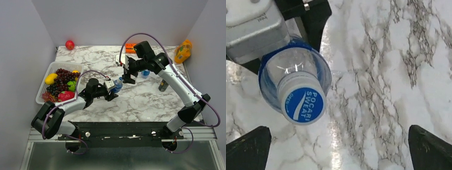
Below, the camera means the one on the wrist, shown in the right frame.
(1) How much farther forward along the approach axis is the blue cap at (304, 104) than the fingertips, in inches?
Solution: Approx. 0.6 in.
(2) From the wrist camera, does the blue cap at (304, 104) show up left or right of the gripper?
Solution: Pretty sure it's left.
